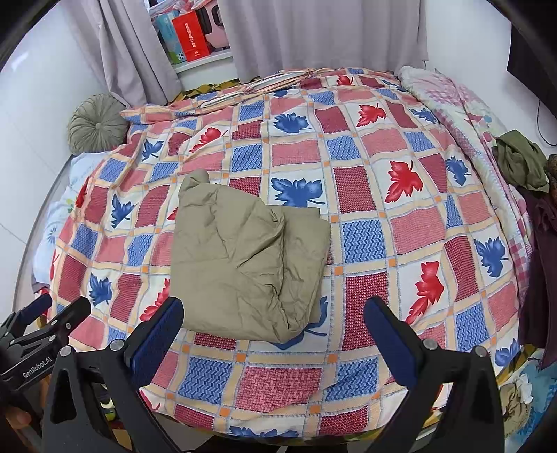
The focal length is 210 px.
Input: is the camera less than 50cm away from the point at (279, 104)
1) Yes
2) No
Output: 2
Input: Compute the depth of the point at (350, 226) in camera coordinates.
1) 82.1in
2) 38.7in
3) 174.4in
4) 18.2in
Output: 4
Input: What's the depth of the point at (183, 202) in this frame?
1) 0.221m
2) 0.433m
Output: 2
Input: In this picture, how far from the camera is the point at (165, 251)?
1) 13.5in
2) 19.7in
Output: 2
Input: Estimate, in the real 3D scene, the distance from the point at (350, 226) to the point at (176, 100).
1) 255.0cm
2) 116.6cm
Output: 2
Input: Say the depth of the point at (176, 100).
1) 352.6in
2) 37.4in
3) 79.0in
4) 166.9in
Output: 2
